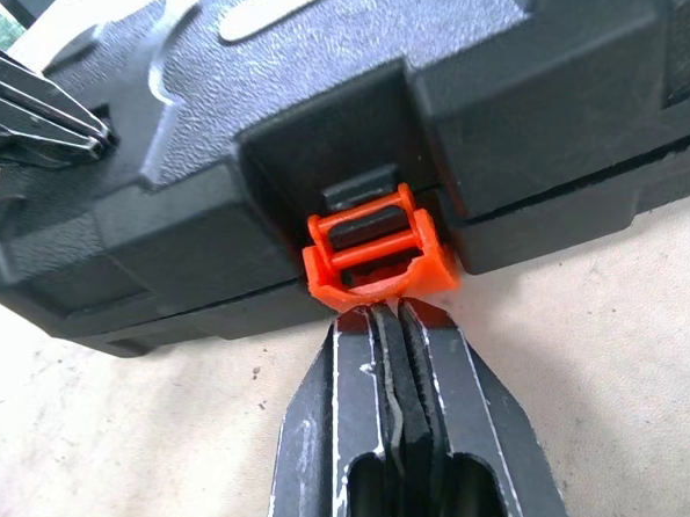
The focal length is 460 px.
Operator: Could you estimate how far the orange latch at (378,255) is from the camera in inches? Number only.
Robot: 3.9
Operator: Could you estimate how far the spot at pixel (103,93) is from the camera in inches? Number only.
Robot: 5.6
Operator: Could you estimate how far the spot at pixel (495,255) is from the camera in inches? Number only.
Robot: 4.2
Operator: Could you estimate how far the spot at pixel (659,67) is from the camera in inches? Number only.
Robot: 2.8
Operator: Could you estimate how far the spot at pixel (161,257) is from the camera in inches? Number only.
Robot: 4.1
